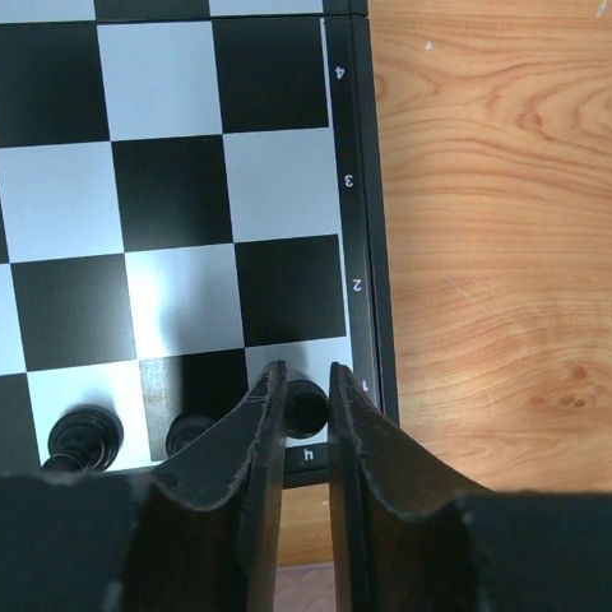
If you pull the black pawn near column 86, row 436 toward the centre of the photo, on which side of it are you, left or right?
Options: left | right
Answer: right
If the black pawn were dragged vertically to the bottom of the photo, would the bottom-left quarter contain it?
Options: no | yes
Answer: yes
